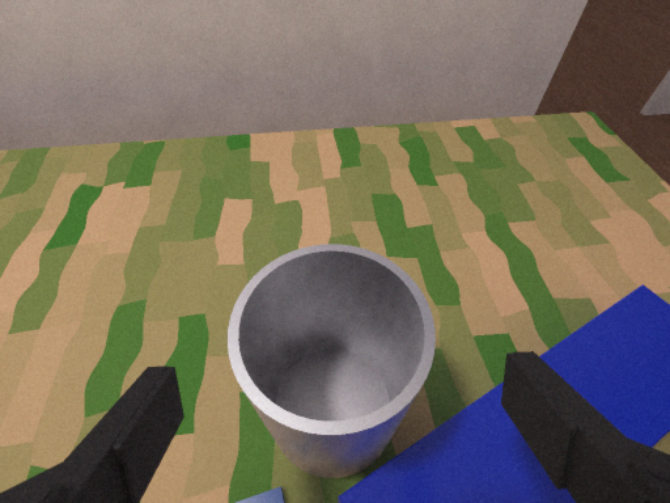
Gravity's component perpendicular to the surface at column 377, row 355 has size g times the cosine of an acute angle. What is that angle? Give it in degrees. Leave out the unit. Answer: 89
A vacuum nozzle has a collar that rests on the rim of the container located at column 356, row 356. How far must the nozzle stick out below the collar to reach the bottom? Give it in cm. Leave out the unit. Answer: 10.5
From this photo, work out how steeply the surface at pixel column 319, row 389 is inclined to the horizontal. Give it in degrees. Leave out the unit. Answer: 0
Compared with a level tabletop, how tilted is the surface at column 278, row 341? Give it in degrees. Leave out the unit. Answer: 89
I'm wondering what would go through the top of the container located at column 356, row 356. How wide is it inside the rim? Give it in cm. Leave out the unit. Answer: 7.2
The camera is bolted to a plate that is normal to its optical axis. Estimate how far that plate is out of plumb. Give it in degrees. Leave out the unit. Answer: 51
